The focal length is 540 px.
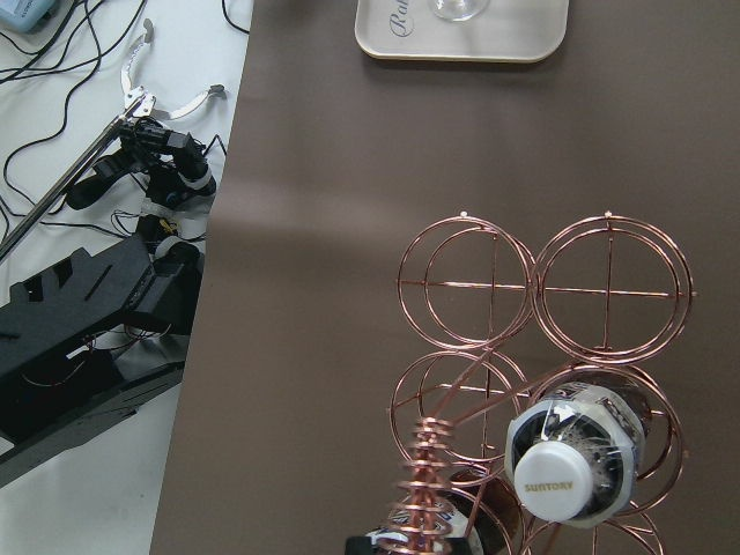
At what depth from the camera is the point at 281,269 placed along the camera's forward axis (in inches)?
23.48

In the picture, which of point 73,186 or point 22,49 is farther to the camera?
point 22,49

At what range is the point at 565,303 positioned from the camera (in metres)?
0.525

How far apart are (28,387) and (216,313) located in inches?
10.30

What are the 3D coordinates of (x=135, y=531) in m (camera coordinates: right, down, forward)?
(-0.311, 0.332, 0.710)

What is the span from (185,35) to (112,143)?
0.612 ft

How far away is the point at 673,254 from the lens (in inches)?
19.93

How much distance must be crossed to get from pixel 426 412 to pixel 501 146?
0.927ft

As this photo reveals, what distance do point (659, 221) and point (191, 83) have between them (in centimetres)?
62.2

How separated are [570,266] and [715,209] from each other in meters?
0.139

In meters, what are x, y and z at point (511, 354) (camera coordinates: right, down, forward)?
(0.140, 0.073, 0.534)

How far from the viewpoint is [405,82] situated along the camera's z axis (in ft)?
1.902

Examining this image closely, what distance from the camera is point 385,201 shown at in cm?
57.5

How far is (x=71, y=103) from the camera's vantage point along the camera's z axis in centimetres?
81.3

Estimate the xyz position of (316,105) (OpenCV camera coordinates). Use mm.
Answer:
(-61, -196, 601)

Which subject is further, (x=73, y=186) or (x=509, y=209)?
(x=73, y=186)

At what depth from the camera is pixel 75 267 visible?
654 mm

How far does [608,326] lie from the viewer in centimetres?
51.1

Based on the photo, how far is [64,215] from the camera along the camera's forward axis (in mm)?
791

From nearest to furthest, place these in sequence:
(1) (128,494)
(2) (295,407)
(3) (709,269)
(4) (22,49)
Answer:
(3) (709,269), (2) (295,407), (1) (128,494), (4) (22,49)

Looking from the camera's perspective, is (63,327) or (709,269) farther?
(63,327)

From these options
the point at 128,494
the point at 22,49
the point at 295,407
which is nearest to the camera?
the point at 295,407

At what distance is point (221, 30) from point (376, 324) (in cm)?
48.8
